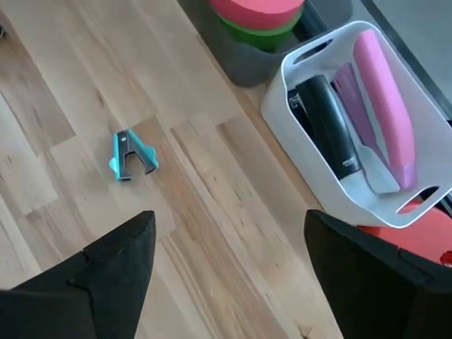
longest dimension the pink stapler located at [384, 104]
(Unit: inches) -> I'd guess 6.8 in.
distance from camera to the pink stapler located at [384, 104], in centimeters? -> I'd estimate 31.6 cm.
